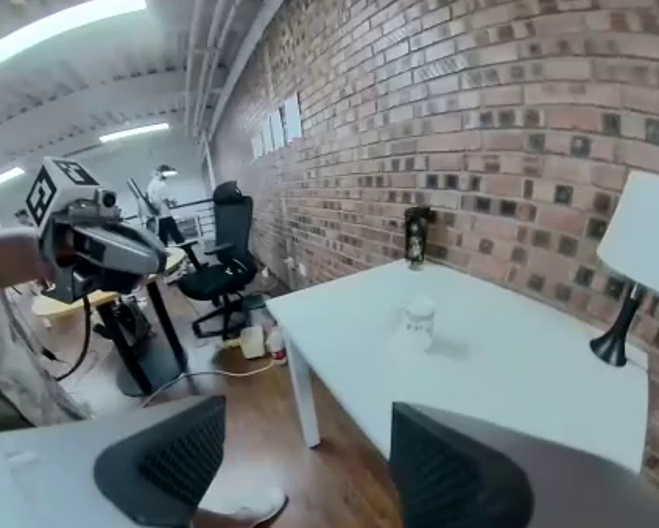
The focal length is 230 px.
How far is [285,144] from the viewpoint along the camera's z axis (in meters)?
1.66

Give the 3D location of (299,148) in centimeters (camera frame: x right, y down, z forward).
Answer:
(-19.0, -77.9, 150.9)

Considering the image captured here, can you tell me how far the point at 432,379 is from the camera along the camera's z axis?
353mm

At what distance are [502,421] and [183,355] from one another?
6.264 feet

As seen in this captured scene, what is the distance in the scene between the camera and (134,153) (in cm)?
373.6

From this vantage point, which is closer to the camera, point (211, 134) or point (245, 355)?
point (245, 355)

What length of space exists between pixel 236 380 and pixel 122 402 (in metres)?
0.81

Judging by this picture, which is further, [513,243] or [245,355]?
[245,355]

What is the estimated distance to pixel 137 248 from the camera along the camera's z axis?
0.19 meters

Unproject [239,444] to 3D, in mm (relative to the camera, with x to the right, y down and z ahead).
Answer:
(-429, 869, 895)

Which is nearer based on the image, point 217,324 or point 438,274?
point 438,274

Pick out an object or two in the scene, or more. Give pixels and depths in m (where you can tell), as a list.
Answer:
- shoe (242, 516)
- cup (419, 320): 0.396 m

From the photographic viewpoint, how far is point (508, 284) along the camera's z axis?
2.020 feet

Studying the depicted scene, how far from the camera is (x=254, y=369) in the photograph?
4.570 feet

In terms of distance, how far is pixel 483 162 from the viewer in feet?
1.98

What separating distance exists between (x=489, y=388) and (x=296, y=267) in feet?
6.13

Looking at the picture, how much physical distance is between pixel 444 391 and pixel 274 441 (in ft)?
3.23

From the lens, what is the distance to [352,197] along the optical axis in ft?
3.85
